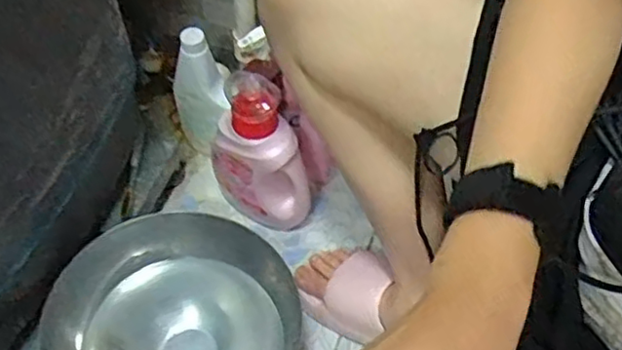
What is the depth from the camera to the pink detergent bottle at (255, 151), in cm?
81.3
